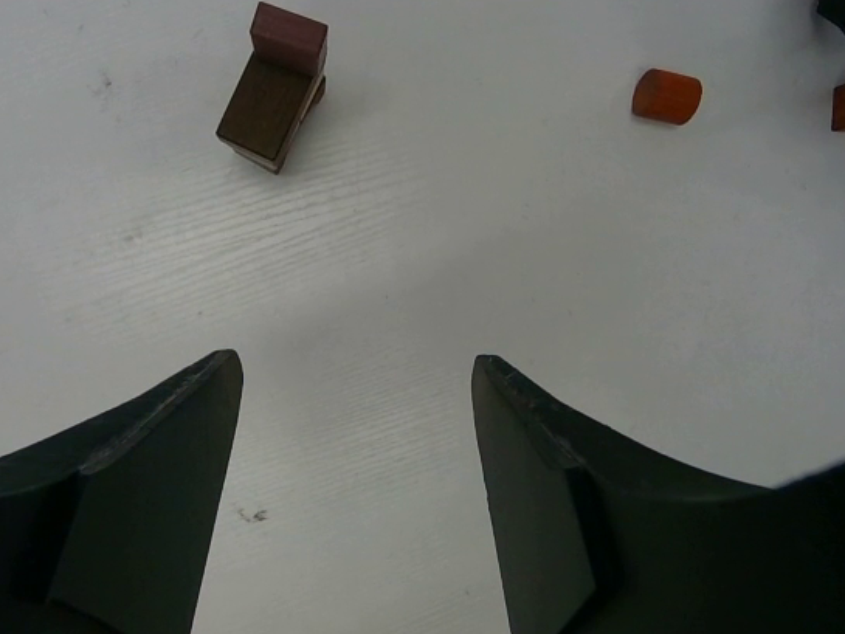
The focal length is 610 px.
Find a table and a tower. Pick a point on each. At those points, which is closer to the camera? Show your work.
Table: at (509, 272), depth ~ 38.2 cm
Tower: at (273, 92), depth ~ 27.2 cm
Depths: 27.2 < 38.2
Closer to the camera: tower
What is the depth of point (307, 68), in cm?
26.4
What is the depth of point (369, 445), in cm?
37.8
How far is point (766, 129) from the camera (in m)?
0.395
